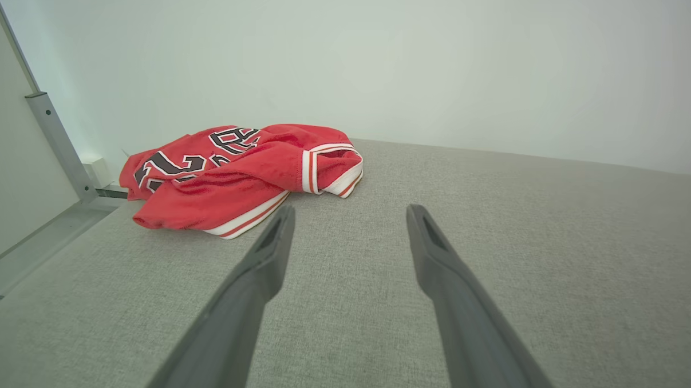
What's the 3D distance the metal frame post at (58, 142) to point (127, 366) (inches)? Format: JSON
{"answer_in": 33.2}
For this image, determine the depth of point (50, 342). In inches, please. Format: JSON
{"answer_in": 7.2}
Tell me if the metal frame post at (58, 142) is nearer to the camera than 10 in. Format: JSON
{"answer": false}
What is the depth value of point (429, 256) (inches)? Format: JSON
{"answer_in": 3.2}
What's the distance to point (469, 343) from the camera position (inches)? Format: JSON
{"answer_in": 2.4}
